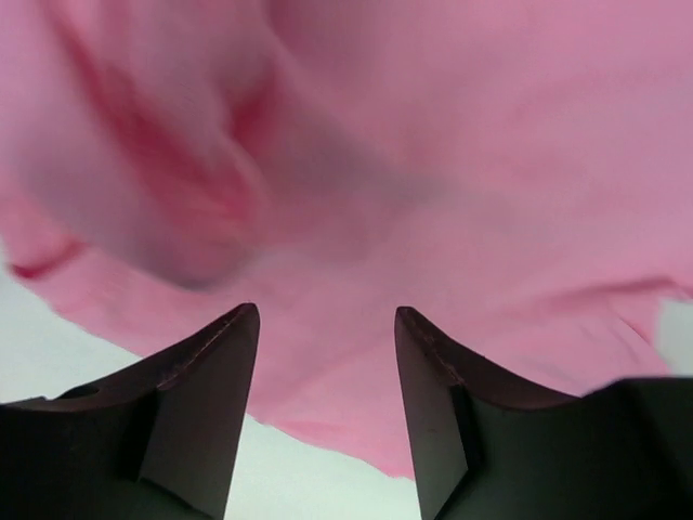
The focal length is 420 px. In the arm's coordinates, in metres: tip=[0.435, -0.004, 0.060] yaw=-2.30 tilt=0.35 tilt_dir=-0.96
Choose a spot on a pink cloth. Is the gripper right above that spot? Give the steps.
Pink cloth: pixel (472, 161)
Going straight down, the gripper lands at: (322, 260)
Gap right in the picture ≈ 0.058 m
Gap up in the picture ≈ 0.042 m
Picture right, in the arm's axes = (cos(yaw), sin(yaw)) = (cos(-2.30), sin(-2.30)) = (-0.666, -0.746)
Picture up, in the arm's axes = (-sin(yaw), cos(yaw)) = (0.746, -0.666)
Move = gap right · picture right + gap up · picture up = 0.058 · (-0.666, -0.746) + 0.042 · (0.746, -0.666) = (-0.007, -0.071) m
Target = tip + move = (0.435, -0.004) + (-0.007, -0.071) = (0.428, -0.075) m
Length of the move = √((-0.007)² + (-0.071)²) = 0.071 m
Lined up (within 0.02 m)? 0.071 ≥ 0.02, so no
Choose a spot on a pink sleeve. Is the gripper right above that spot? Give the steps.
Pink sleeve: pixel (121, 96)
Going straight down, the gripper lands at: (322, 260)
Gap right in the picture ≈ -0.066 m
Gap up in the picture ≈ 0.067 m
Picture right, in the arm's axes = (cos(yaw), sin(yaw)) = (cos(-2.30), sin(-2.30)) = (-0.666, -0.746)
Picture up, in the arm's axes = (-sin(yaw), cos(yaw)) = (0.746, -0.666)
Move = gap right · picture right + gap up · picture up = -0.066 · (-0.666, -0.746) + 0.067 · (0.746, -0.666) = (0.094, 0.005) m
Target = tip + move = (0.435, -0.004) + (0.094, 0.005) = (0.529, 0.001) m
Length of the move = √(0.094² + 0.005²) = 0.094 m
Lined up (within 0.02 m)? 0.094 ≥ 0.02, so no
